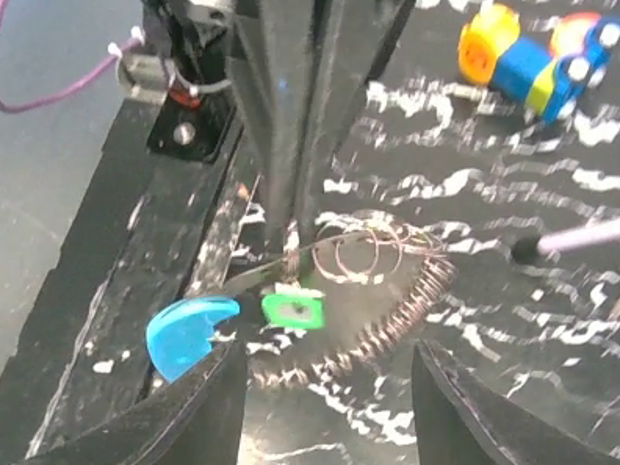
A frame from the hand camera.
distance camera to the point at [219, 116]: 0.599 metres
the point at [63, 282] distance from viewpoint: 0.541 metres
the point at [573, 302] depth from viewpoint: 0.484 metres
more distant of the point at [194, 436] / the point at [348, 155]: the point at [348, 155]
